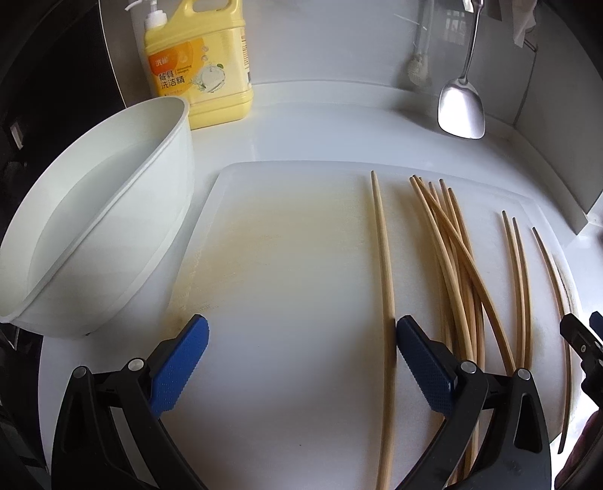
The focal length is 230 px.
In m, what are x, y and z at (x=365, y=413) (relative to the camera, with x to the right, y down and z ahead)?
(0.031, 0.079, 0.091)

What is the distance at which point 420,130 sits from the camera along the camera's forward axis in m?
0.27

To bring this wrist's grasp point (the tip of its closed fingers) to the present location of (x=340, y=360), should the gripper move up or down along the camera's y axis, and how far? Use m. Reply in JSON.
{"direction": "down", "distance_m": 0.020}

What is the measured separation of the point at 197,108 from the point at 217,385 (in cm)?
32.4

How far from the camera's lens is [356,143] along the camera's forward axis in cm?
23.8

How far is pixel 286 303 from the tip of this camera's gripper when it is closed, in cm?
1.2

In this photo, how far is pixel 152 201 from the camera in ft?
0.38

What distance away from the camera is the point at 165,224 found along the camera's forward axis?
0.14m

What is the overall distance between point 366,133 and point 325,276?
21.2 centimetres

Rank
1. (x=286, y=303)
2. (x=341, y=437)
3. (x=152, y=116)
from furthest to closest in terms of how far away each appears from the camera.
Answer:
(x=152, y=116), (x=286, y=303), (x=341, y=437)

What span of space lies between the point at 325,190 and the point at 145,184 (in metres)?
0.13

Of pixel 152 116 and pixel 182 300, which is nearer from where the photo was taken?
pixel 182 300

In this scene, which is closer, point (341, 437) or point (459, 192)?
point (341, 437)

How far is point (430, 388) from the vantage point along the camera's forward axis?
67 millimetres

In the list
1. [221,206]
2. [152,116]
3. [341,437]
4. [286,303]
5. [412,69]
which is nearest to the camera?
[341,437]

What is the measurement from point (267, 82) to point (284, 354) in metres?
0.38

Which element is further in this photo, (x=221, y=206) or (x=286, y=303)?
(x=221, y=206)

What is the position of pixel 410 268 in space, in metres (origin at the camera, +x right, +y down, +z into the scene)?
(0.069, 0.010, 0.135)

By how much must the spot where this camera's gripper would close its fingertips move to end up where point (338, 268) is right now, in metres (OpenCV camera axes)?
(0.022, -0.025, 0.006)

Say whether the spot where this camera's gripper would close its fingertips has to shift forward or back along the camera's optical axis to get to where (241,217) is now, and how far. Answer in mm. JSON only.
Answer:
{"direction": "forward", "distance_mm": 32}

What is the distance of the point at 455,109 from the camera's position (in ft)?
0.79

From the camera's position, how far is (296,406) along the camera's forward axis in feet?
0.31

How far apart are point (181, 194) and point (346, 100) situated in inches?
12.21

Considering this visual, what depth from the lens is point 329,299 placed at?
0.13 metres

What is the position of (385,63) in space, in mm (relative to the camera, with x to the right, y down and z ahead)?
(135, -305, 263)

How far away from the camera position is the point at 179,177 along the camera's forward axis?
0.468 ft

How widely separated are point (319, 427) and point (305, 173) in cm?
18.3
